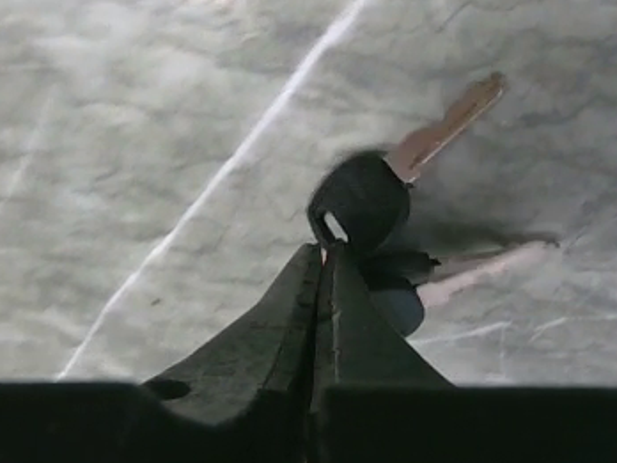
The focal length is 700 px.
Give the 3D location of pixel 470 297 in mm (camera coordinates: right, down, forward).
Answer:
(42, 17, 182)

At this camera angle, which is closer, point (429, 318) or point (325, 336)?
point (325, 336)

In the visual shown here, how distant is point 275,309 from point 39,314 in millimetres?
130

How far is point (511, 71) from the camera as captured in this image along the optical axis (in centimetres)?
14.3

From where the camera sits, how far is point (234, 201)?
0.176 meters

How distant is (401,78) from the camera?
149 mm

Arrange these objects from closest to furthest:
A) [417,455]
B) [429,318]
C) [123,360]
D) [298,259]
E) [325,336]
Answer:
[417,455]
[325,336]
[298,259]
[429,318]
[123,360]

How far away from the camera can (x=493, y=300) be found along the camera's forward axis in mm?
181

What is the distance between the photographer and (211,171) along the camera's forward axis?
0.171 metres

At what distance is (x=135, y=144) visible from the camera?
0.558 feet

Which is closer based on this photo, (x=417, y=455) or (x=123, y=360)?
(x=417, y=455)

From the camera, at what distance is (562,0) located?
133 mm

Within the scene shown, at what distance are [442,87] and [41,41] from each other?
90 millimetres

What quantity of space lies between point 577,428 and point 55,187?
0.169m

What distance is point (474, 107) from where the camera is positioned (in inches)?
5.88

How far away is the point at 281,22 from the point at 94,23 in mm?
42

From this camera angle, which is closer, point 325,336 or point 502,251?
point 325,336

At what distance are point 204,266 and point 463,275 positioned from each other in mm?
68

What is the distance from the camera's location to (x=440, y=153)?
15.8 cm

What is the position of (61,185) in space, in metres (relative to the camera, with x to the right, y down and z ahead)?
(-0.063, -0.012, 0.181)

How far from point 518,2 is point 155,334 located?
0.137 m

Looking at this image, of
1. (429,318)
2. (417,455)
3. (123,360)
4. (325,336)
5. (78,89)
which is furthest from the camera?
(123,360)

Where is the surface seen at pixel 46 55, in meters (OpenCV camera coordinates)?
(-0.060, -0.040, 0.159)
